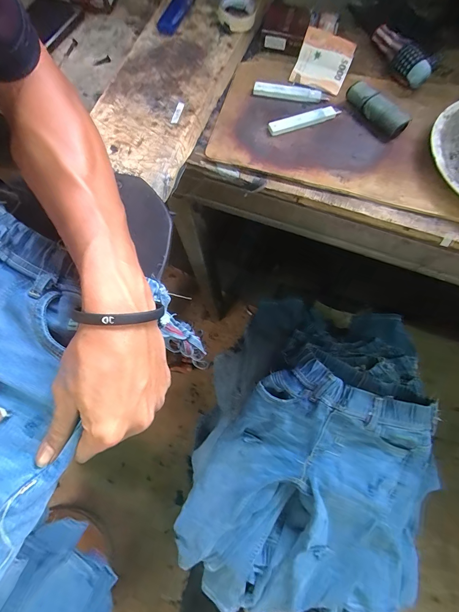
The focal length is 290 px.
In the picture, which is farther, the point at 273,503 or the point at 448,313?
the point at 448,313

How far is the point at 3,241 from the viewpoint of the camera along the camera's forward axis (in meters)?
0.278

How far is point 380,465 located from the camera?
49.2 cm

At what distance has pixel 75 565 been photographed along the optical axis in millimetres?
615

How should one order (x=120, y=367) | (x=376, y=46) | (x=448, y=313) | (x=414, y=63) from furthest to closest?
1. (x=448, y=313)
2. (x=376, y=46)
3. (x=414, y=63)
4. (x=120, y=367)

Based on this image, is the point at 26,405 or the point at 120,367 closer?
the point at 120,367

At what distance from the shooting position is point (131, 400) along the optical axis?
0.216 m

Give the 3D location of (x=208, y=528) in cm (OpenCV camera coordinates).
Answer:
(-4.0, 42.0, 54.9)

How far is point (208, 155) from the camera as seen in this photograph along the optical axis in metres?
0.342

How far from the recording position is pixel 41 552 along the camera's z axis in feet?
2.094

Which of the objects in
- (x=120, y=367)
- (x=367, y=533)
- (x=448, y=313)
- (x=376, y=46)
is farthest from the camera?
(x=448, y=313)

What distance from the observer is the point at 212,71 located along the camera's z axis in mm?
359

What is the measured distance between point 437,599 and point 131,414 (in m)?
1.229

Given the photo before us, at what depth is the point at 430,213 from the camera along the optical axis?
0.322 metres

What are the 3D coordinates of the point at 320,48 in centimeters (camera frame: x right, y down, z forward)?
(11.5, -32.7, 36.9)

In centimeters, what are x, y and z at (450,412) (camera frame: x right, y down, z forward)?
(78.6, 37.8, 103.3)

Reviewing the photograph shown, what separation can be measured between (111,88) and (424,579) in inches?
55.73

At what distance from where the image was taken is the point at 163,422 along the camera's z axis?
1018 millimetres

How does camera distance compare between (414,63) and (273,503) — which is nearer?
(414,63)

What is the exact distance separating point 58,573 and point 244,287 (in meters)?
0.917

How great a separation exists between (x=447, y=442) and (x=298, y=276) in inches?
29.80

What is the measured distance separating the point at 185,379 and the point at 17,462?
0.825 m

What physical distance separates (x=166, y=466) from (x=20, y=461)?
0.874 meters
